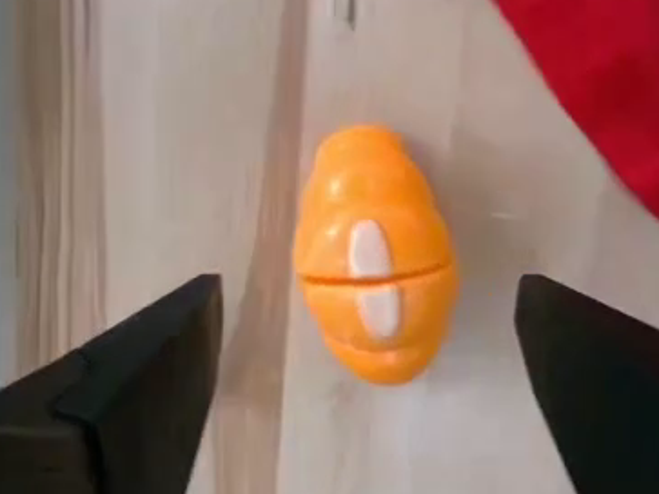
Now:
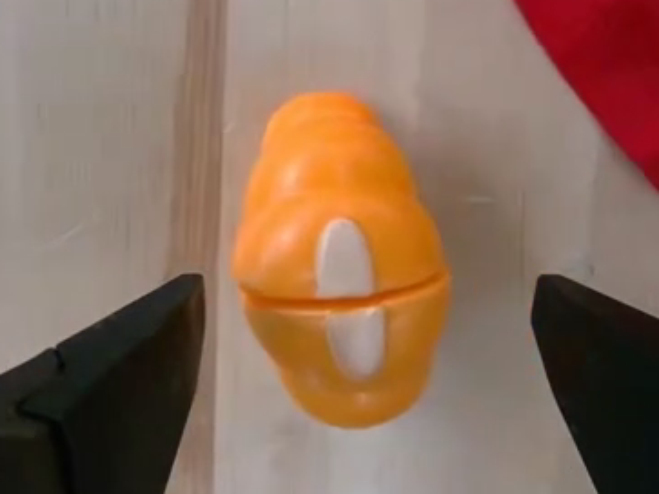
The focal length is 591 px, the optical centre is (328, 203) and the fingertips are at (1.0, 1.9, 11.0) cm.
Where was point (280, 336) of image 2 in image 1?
[324, 307]
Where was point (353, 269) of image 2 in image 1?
[375, 257]
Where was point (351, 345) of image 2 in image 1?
[375, 315]
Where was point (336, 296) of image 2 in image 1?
[363, 277]
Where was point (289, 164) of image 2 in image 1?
[334, 178]
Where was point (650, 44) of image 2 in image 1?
[641, 96]
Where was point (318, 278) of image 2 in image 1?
[350, 263]
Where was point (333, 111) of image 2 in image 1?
[369, 140]
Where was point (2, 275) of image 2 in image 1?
[136, 254]
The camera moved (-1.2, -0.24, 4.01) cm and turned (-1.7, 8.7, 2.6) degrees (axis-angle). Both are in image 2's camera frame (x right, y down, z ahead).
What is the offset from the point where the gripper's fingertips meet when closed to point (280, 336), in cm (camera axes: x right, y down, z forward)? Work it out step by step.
In image 1: (324, 307)
Lens distortion: small
With the camera's turn undone = (324, 307) rotated by (1.7, -8.7, -2.6) degrees = (238, 292)
Parallax in y = 292 - 336 = -44 px
Pixels from centre = 292 - 203 = 89 px
Depth = (focal length · move down - pixels from centre · move ahead) / parallax = (591 · (-0.24) - 89 · 4.01) / (-44) = (-141.84 - 356.89) / (-44) = -498.73 / (-44) = 11.3 cm
Right of the camera = (x - centre x) · depth / focal length = (280 - 328) · 11.3 / 591 = -0.9 cm
Down from the camera = (y - centre y) · depth / focal length = (336 - 203) · 11.3 / 591 = 2.5 cm
Offset = (right, down, depth) - fingertips = (-0.9, 2.5, 11.3) - (1.0, 1.9, 11.0) = (-1.9, 0.6, 0.3) cm
Between the fingers? yes
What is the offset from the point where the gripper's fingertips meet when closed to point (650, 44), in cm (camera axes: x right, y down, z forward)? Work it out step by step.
In image 1: (641, 96)
Lens distortion: small
With the camera's turn undone = (641, 96) rotated by (1.7, -8.7, -2.6) degrees = (530, 74)
Parallax in x = 530 - 650 = -120 px
Pixels from centre = 530 - 328 = 202 px
Depth = (focal length · move right - pixels from centre · move ahead) / parallax = (591 · (-1.2) - 202 · 4.01) / (-120) = (-709.2 - 810.02) / (-120) = -1519.22 / (-120) = 12.7 cm
Right of the camera = (x - centre x) · depth / focal length = (650 - 328) · 12.7 / 591 = 6.9 cm
Down from the camera = (y - centre y) · depth / focal length = (44 - 203) · 12.7 / 591 = -3.4 cm
Offset = (right, down, depth) - fingertips = (6.9, -3.4, 12.7) - (1.0, 1.9, 11.0) = (5.9, -5.3, 1.7) cm
Between the fingers? no
